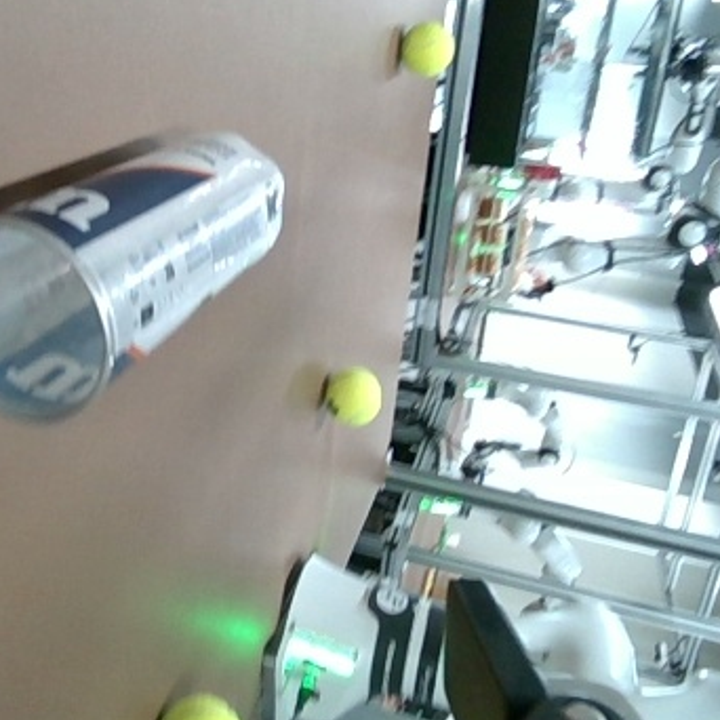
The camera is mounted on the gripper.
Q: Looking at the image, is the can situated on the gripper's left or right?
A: It's left for the can.
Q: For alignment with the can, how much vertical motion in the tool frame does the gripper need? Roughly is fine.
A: I'd say 6 centimeters up.
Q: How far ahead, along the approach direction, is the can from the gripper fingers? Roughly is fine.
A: 11 centimeters ahead.
